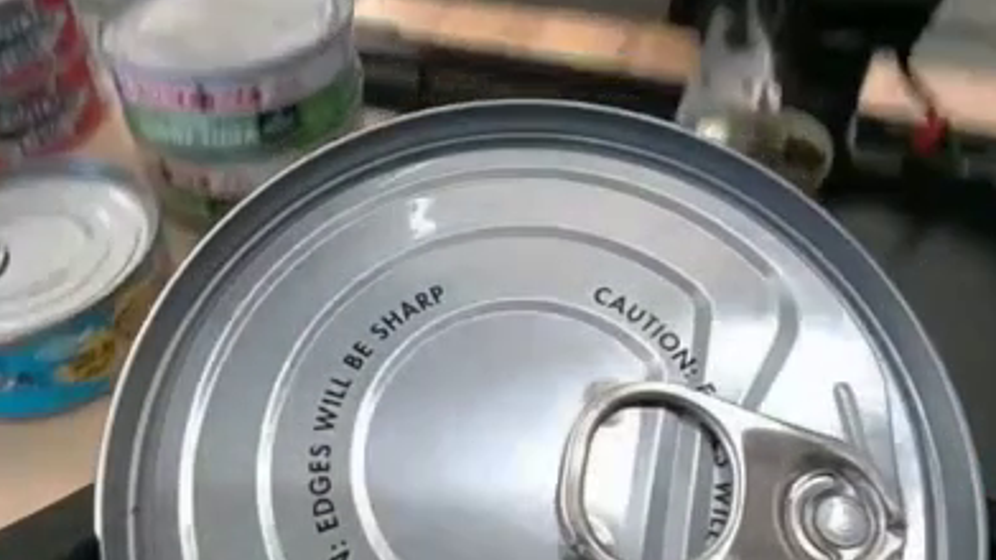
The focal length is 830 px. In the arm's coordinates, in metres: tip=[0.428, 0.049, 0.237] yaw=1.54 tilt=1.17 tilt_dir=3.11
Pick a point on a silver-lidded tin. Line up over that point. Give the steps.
Silver-lidded tin: pixel (528, 472)
Where the gripper would land: (519, 482)
Offset right in the image ~ -0.002 m
Offset up in the image ~ -0.015 m
Image right, in the arm's axes = (cos(yaw), sin(yaw)) = (cos(1.54), sin(1.54)) = (0.031, 1.000)
Image up, in the arm's axes = (-sin(yaw), cos(yaw)) = (-1.000, 0.031)
Move = offset right * image right + offset up * image up = -0.002 * (0.031, 1.000) + (-0.015) * (-1.000, 0.031) = (0.015, -0.002) m
Target = tip + move = (0.428, 0.049) + (0.015, -0.002) = (0.443, 0.047) m
Distance to move = sqrt(0.015**2 + (-0.002)**2) = 0.015 m
Lined up before the move (within 0.02 m)? 0.015 < 0.02, so yes
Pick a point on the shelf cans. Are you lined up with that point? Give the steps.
Shelf cans: pixel (3, 288)
Where the gripper would land: (519, 482)
Offset right in the image ~ -0.130 m
Offset up in the image ~ 0.105 m
Image right, in the arm's axes = (cos(yaw), sin(yaw)) = (cos(1.54), sin(1.54)) = (0.031, 1.000)
Image up, in the arm's axes = (-sin(yaw), cos(yaw)) = (-1.000, 0.031)
Move = offset right * image right + offset up * image up = -0.130 * (0.031, 1.000) + 0.105 * (-1.000, 0.031) = (-0.109, -0.127) m
Target = tip + move = (0.428, 0.049) + (-0.109, -0.127) = (0.319, -0.078) m
Distance to move = sqrt((-0.109)**2 + (-0.127)**2) = 0.167 m
Lined up (within 0.02 m)? 0.167 >= 0.02, so no
